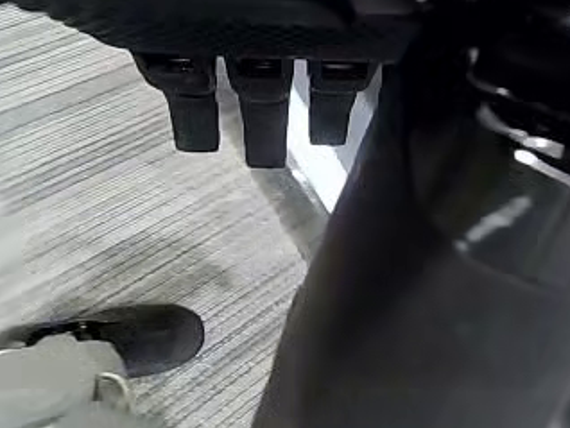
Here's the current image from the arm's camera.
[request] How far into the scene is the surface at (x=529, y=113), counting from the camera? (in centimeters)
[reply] 5.8 centimeters
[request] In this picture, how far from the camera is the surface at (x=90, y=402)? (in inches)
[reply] 12.8 inches
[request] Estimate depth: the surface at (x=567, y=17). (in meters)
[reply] 0.059 meters
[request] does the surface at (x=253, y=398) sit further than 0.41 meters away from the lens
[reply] yes
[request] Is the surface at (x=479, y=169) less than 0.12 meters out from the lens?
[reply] yes
